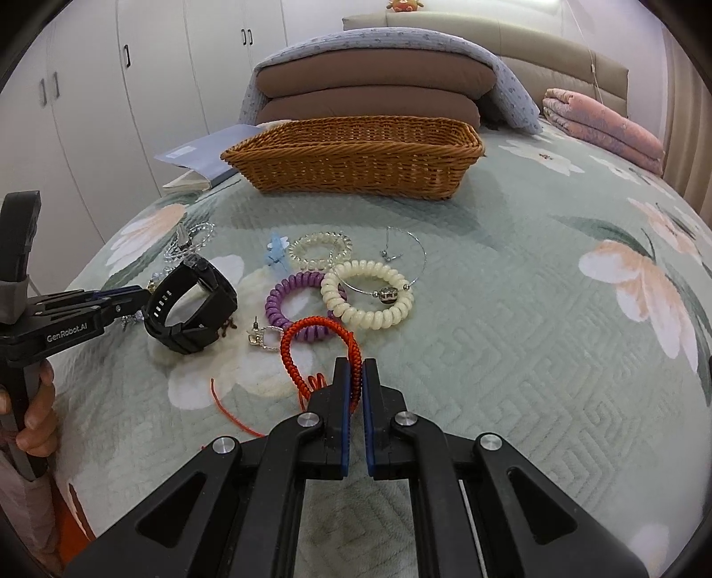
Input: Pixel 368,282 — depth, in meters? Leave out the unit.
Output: 0.182
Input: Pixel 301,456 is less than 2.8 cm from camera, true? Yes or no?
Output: No.
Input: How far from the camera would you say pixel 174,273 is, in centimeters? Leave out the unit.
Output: 16.7
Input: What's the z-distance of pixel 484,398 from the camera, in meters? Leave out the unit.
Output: 0.117
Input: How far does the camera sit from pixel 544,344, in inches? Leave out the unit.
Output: 5.2
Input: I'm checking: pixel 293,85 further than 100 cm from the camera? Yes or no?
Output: No.
